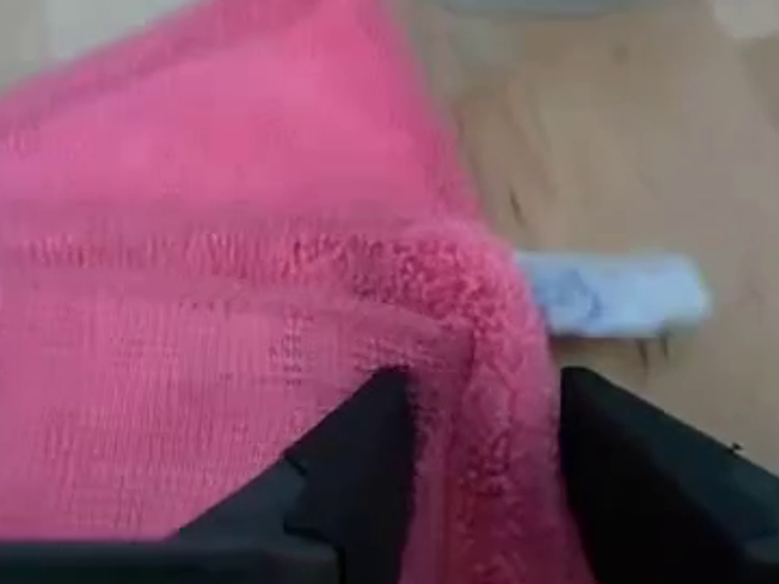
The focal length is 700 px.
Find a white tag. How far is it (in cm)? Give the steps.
Location: (606, 293)
Endpoints: (614, 256), (614, 336)
Size in the image = 336 - 256 = 80 px
Real size ~ 1.4 cm
Distance from the camera = focal length * real size / size in the image = 700 * 1.4 / 80 = 12.2 cm
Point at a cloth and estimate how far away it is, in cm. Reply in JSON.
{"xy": [57, 323], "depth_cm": 11.7}
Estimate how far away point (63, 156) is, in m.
0.131
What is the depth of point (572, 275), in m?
0.118
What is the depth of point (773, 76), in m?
0.131
